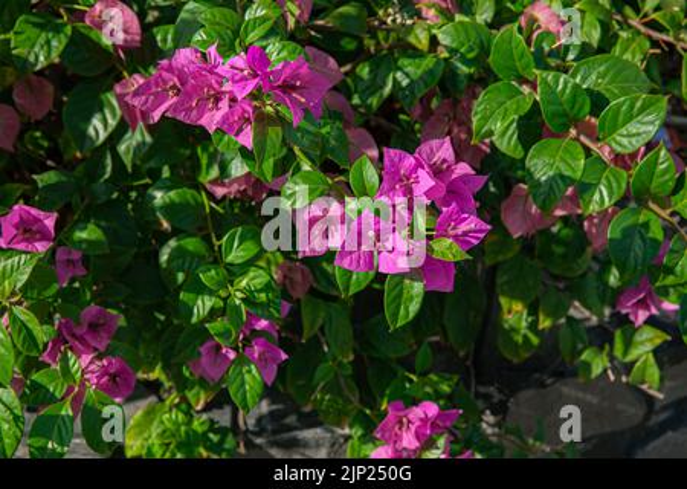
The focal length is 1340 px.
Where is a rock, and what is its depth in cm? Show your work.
Pixel: (596, 413)
Edge pixels: (509, 408), (645, 419)
Apparent size = √((645 - 509)² + (419 - 408)²) = 136 px
True size ≈ 16.4 cm
Depth = focal length · true size / apparent size = 1340 · 16.4 / 136 = 161.6 cm
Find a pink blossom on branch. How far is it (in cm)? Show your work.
Pixel: (411, 428)
Edge pixels: (371, 456), (458, 410)
Apparent size = √((458 - 371)² + (456 - 410)²) = 98 px
True size ≈ 9.5 cm
Depth = focal length · true size / apparent size = 1340 · 9.5 / 98 = 129.9 cm
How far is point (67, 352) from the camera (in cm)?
117.1
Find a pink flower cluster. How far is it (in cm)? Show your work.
Pixel: (222, 90)
Edge pixels: (118, 95), (332, 84)
Apparent size = √((332 - 118)² + (95 - 84)²) = 214 px
True size ≈ 16.6 cm
Depth = focal length · true size / apparent size = 1340 · 16.6 / 214 = 103.9 cm
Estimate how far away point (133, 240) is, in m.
1.270
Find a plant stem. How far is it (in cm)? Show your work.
Pixel: (211, 226)
Edge pixels: (202, 188), (220, 263)
Apparent size = √((220 - 202)² + (263 - 188)²) = 77 px
True size ≈ 6.9 cm
Depth = focal length · true size / apparent size = 1340 · 6.9 / 77 = 120.1 cm
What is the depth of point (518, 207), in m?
1.269
